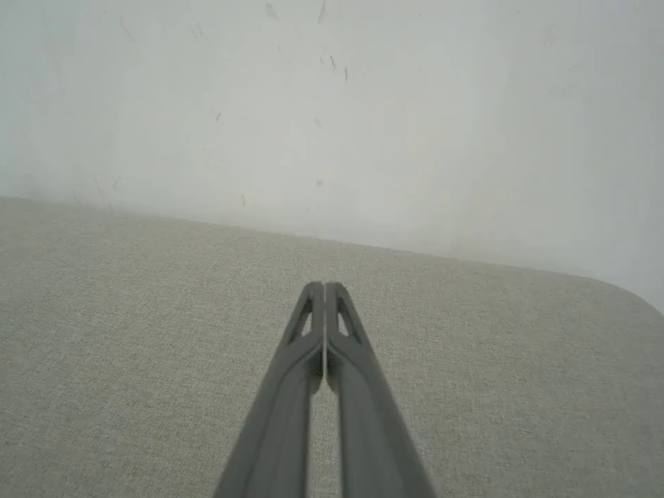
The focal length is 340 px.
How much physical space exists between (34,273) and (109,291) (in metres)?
0.090

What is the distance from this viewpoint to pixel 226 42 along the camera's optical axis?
43.2cm

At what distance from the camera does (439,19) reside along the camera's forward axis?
15.36 inches

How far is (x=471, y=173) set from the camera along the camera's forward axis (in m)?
0.487

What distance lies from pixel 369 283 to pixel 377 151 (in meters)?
0.209

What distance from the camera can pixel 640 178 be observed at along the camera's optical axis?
0.457 meters

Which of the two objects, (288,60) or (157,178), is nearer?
(288,60)

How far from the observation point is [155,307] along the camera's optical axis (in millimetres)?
306

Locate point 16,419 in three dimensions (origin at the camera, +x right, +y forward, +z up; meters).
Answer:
(-0.208, 0.212, -0.113)

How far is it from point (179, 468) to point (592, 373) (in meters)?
0.341

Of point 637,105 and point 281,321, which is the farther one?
point 637,105

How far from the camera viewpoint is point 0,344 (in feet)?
0.836

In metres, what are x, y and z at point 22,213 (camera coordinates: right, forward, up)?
(-0.429, 0.452, 0.049)

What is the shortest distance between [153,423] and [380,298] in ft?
0.732

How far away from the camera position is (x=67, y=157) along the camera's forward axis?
0.558m

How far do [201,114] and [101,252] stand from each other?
240mm

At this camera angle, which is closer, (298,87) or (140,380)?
(140,380)

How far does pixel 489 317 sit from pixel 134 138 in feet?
1.834

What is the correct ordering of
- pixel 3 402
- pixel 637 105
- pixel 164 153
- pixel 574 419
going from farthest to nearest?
1. pixel 164 153
2. pixel 637 105
3. pixel 574 419
4. pixel 3 402

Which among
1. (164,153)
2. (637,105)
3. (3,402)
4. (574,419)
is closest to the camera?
(3,402)

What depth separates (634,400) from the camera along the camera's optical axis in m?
0.283

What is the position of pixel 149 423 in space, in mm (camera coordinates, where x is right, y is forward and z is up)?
(-120, 219, -115)

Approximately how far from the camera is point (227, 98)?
47.1 centimetres
